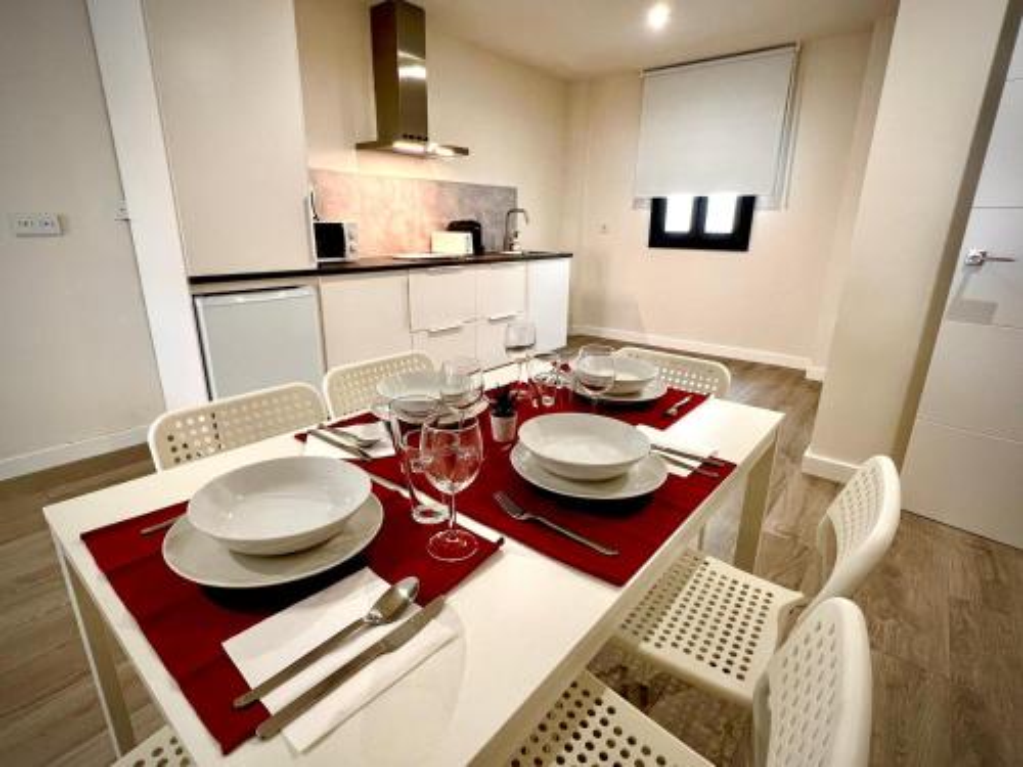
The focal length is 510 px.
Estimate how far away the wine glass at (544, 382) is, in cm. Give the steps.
Opposite edges: (544, 359), (544, 408)
Physical span: about 13.3 cm
Apparent span = 408 - 359 = 49 px
Depth = focal length * physical span / apparent span = 510 * 13.3 / 49 = 138.4 cm
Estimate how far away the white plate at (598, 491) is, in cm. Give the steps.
Opposite edges: (510, 464), (668, 475)
Physical span: about 26.7 cm
Apparent span = sqrt((668 - 510)^2 + (475 - 464)^2) = 158 px
Depth = focal length * physical span / apparent span = 510 * 26.7 / 158 = 86.2 cm
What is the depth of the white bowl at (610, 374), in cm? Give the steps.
Opposite edges: (574, 374), (656, 374)
Physical span: about 22.0 cm
Apparent span = 656 - 574 = 82 px
Depth = focal length * physical span / apparent span = 510 * 22.0 / 82 = 136.8 cm
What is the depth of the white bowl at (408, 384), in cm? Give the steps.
Opposite edges: (376, 388), (440, 384)
Physical span: about 15.8 cm
Apparent span = sqrt((440 - 376)^2 + (388 - 384)^2) = 64 px
Depth = focal length * physical span / apparent span = 510 * 15.8 / 64 = 125.9 cm
